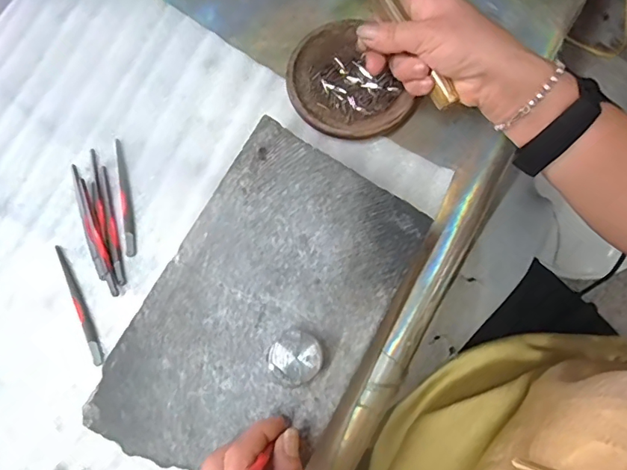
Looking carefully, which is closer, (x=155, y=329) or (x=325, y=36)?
(x=155, y=329)

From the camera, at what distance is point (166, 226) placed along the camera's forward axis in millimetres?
401

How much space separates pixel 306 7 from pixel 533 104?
23.5 cm

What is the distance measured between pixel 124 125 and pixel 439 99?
0.270 m

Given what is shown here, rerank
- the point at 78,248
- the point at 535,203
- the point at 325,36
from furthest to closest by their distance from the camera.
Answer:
1. the point at 535,203
2. the point at 325,36
3. the point at 78,248

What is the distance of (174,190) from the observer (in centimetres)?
40.7

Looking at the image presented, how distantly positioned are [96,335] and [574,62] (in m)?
1.153

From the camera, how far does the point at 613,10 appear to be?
3.613 feet

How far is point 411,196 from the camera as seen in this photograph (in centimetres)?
41.5

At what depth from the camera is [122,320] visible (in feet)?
1.254

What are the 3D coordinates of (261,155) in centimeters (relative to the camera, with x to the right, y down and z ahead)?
(-3.9, -5.9, 35.6)

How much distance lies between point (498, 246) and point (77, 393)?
415mm

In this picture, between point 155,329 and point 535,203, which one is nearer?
point 155,329

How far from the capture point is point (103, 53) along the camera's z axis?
1.420ft

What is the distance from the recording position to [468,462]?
0.369 metres

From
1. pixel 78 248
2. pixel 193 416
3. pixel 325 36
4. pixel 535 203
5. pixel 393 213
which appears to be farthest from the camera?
pixel 535 203

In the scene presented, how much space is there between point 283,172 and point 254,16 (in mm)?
193

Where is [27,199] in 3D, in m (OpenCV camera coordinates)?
(-0.239, -0.029, 0.398)

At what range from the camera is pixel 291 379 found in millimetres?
304

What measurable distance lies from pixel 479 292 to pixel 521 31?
0.257 meters

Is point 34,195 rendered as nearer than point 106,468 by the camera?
No

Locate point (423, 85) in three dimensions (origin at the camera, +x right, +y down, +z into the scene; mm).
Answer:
(88, -119, 379)

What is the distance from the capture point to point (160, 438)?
0.311 meters
